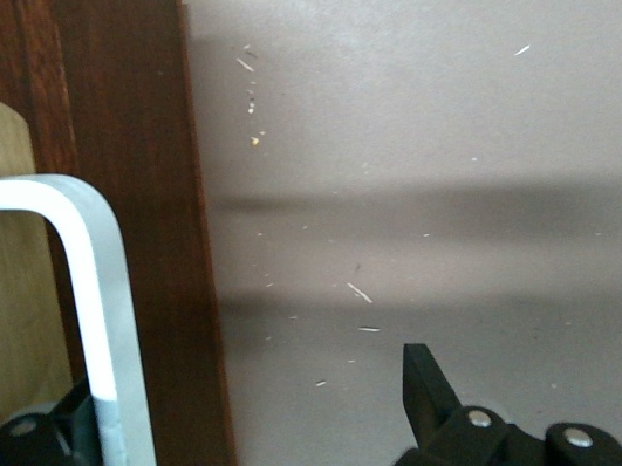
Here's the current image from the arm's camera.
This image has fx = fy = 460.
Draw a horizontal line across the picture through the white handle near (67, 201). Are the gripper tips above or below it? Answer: below
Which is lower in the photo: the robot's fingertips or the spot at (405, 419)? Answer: the spot at (405, 419)
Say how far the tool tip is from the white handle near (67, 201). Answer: roughly 9.3 cm
